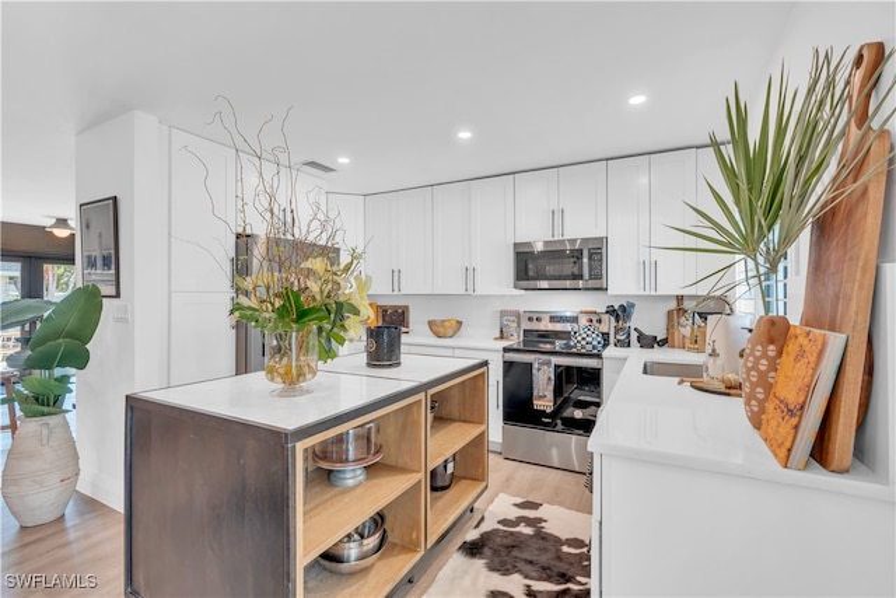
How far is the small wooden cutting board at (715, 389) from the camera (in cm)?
152.4
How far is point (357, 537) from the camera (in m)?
1.602
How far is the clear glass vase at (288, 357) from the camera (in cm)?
151.1
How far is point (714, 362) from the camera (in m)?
1.609
